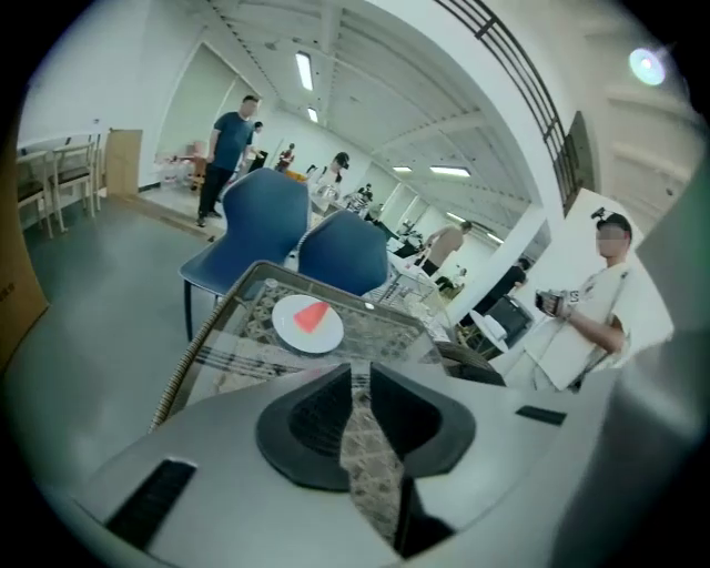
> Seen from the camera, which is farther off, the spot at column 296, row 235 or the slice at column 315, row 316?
The spot at column 296, row 235
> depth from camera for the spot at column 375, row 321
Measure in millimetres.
499 mm
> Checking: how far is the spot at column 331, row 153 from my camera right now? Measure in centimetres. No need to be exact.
481 cm
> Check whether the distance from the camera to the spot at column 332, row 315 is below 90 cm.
Yes
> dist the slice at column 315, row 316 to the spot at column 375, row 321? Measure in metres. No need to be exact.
0.23 m
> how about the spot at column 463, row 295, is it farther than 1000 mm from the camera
Yes
